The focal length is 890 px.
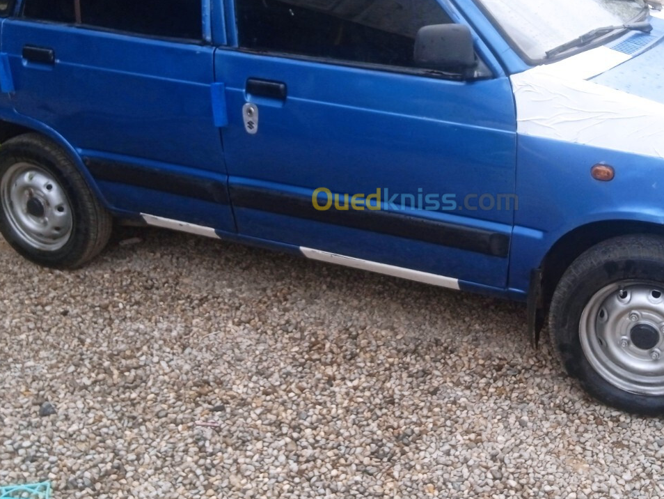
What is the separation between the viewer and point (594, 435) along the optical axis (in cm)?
318

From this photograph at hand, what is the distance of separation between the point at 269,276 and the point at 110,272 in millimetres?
805

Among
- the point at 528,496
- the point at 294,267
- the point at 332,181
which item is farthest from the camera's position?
the point at 294,267

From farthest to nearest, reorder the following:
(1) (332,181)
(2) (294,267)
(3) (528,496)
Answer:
(2) (294,267), (1) (332,181), (3) (528,496)

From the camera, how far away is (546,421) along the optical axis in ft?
10.7

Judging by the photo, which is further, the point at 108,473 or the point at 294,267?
the point at 294,267

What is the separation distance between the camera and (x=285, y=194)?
3.65 m

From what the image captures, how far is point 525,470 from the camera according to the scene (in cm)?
304

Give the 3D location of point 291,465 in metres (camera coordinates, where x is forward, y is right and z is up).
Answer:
(3.13, -0.13, -0.73)

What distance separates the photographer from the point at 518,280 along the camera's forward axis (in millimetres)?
3308

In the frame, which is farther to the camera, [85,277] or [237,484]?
[85,277]

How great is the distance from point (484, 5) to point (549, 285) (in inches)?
42.7

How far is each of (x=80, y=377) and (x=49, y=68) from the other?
1.36 m

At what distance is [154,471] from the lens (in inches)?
124

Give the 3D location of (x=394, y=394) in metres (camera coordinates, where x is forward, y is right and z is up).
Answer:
(3.48, 0.24, -0.56)

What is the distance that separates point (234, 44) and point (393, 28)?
691 mm

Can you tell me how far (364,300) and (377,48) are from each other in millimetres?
1334

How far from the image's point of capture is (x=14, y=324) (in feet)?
13.7

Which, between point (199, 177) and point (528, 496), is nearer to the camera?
point (528, 496)

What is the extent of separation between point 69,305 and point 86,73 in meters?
1.09

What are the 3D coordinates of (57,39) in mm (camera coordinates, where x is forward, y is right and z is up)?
(3965, -1189, 916)

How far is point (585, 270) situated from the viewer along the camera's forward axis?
3.11m

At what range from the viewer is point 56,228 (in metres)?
4.52
